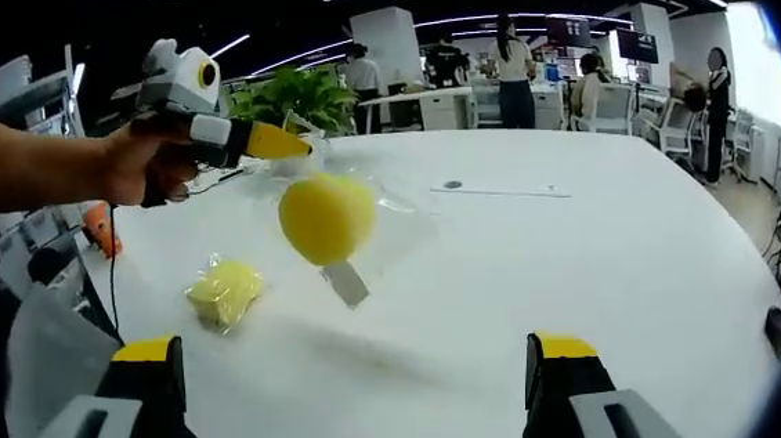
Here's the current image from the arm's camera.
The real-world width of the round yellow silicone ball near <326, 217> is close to 7.4 cm.
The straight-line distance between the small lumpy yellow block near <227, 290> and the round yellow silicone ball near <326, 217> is 21.3 cm.
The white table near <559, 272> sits 28.8 cm from the camera.
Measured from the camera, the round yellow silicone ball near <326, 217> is 20.9 cm away.
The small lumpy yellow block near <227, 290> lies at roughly 33.6 cm from the camera.
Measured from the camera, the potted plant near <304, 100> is 74.2 cm away.
